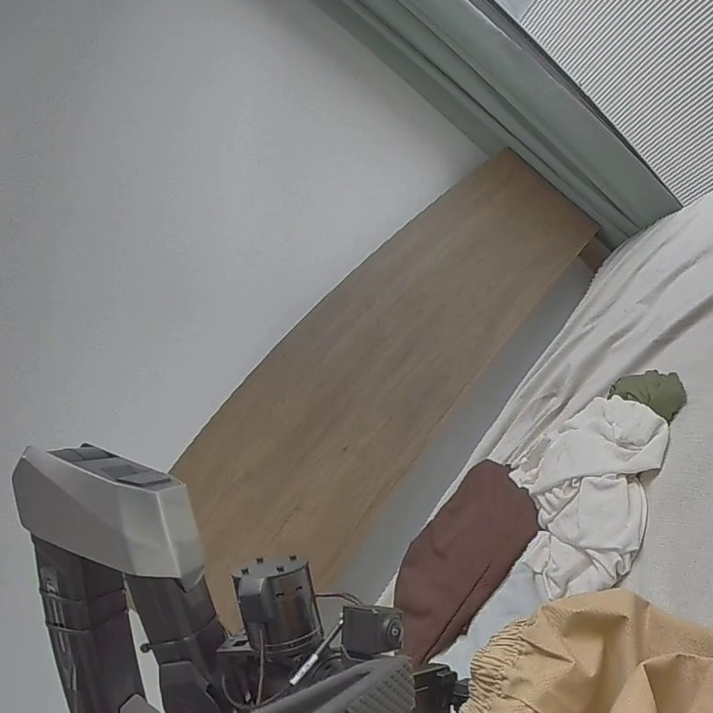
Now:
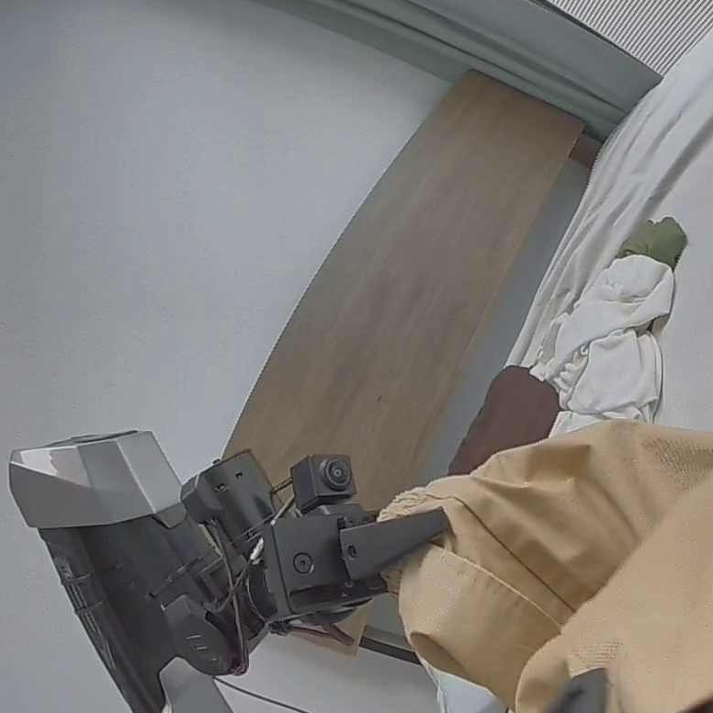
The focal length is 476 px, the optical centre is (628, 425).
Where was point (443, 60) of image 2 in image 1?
[484, 130]
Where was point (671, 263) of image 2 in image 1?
[668, 418]
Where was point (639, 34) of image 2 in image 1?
[668, 157]
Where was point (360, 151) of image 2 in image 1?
[385, 196]
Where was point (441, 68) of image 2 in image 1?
[481, 138]
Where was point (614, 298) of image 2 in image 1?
[611, 438]
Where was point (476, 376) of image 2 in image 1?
[444, 451]
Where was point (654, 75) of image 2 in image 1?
[674, 202]
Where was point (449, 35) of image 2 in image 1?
[498, 111]
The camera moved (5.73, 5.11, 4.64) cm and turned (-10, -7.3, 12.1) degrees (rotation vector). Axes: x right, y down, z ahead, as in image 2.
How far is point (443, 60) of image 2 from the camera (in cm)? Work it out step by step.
Same point in image 1: (484, 130)
Lens distortion: too large to triangulate
Depth ~ 112.1 cm
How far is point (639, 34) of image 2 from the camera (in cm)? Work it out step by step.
Same point in image 1: (668, 157)
Lens distortion: too large to triangulate
Depth ~ 105.4 cm
